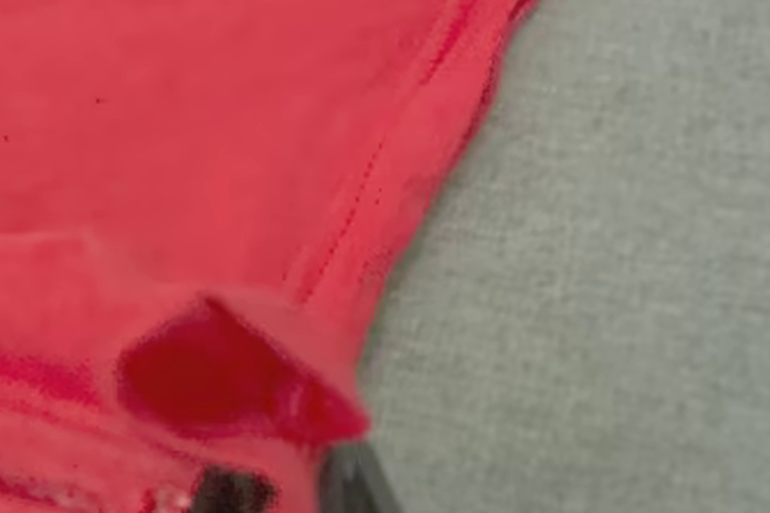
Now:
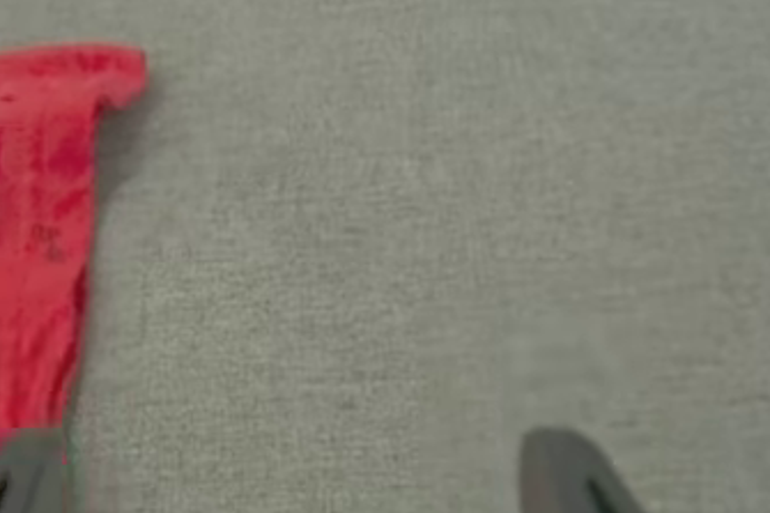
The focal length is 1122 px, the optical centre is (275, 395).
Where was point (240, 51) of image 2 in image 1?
[564, 215]
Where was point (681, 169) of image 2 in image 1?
out of view
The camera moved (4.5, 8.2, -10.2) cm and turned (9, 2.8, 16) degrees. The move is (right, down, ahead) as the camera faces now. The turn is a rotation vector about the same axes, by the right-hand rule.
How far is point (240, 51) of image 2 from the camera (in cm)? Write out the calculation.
Same point in image 1: (564, 215)
Lens distortion: small
With the camera's turn undone = (564, 215) rotated by (-9, -2.8, -16) degrees = (467, 329)
Parallax in y = 329 - 51 = 278 px
Pixels from centre = 329 - 395 = -66 px
Depth = (focal length × move down - pixels from centre × move ahead) / parallax = (1122 × 8.2 - (-66) × (-10.2)) / 278 = (9200.4 - 673.2) / 278 = 8527.2 / 278 = 30.7 cm
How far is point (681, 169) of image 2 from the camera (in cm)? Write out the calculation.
Same point in image 1: out of view, so can't triangulate
Estimated depth ≈ 26.1 cm
